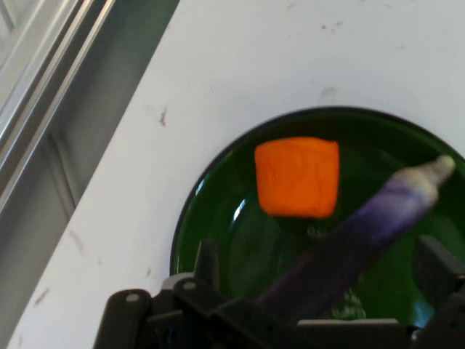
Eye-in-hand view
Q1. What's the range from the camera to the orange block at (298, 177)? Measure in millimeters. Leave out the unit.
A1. 285

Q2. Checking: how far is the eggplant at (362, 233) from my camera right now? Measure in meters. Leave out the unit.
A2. 0.287

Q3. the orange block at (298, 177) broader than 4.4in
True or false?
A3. False.

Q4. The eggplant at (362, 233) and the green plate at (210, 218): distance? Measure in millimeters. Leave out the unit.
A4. 117

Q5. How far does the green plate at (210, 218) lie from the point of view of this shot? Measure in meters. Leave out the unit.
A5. 0.343

